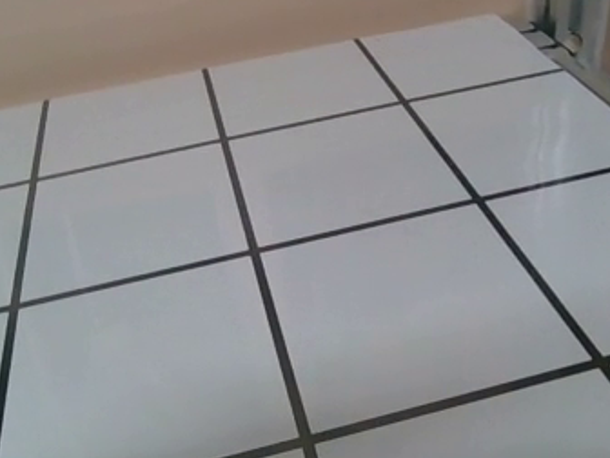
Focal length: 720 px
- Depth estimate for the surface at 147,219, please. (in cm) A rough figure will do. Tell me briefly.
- The distance between the lens and the surface at 147,219 is 33 cm.
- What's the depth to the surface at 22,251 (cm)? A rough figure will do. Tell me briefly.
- The distance between the lens and the surface at 22,251 is 32 cm.
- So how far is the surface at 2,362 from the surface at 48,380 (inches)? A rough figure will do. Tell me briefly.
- Measured in 3D, the distance from the surface at 2,362 to the surface at 48,380 is 1 in.
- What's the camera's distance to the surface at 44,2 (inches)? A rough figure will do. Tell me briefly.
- The surface at 44,2 has a depth from the camera of 17 in.
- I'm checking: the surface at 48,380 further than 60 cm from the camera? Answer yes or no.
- No
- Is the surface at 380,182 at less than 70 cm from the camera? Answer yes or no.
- Yes
